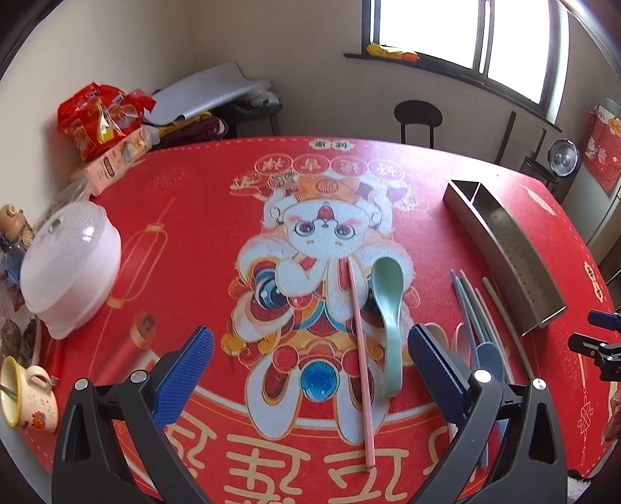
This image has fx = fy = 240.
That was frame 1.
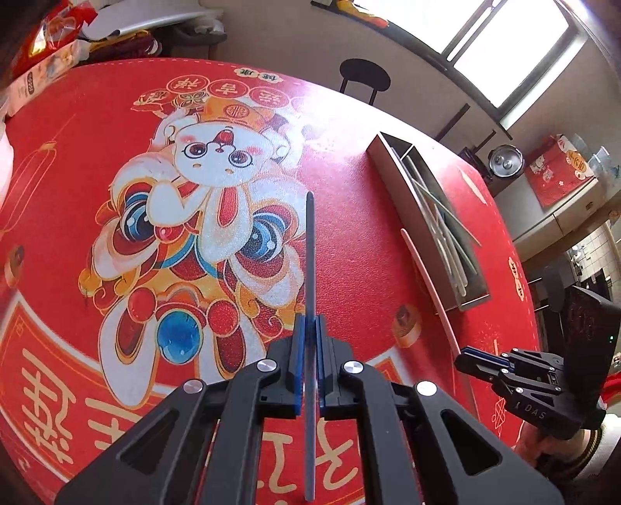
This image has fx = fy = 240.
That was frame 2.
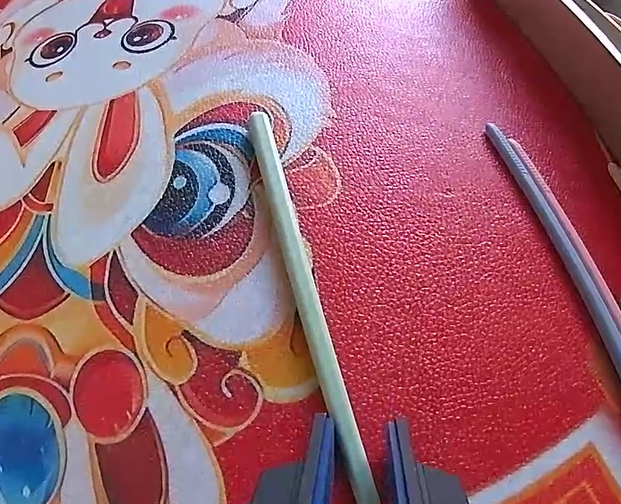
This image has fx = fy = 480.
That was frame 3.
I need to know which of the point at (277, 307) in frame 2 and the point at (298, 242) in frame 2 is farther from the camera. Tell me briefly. The point at (298, 242) in frame 2 is farther.
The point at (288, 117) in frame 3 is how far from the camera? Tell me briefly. The camera is 18.6 cm from the point at (288, 117) in frame 3.
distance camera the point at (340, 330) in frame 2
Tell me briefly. Close to 19.8 cm.
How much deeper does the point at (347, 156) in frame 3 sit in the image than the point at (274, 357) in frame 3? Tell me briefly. Something like 3.9 cm.
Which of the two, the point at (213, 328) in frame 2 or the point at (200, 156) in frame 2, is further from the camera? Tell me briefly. The point at (200, 156) in frame 2, it's more distant.
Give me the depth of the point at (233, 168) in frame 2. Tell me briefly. About 23.4 cm.
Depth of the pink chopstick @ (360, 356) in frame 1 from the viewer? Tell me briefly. Somewhere near 20.7 cm.
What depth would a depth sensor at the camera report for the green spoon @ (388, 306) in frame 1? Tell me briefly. The camera is 23.1 cm from the green spoon @ (388, 306) in frame 1.
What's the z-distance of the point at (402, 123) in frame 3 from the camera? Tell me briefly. 18.8 cm or so.
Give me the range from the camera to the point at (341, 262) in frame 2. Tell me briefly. Somewhere near 23.0 cm.
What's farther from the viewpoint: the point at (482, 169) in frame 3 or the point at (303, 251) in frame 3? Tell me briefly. Probably the point at (482, 169) in frame 3.
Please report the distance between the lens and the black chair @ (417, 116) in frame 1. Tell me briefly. That's 80.2 cm.
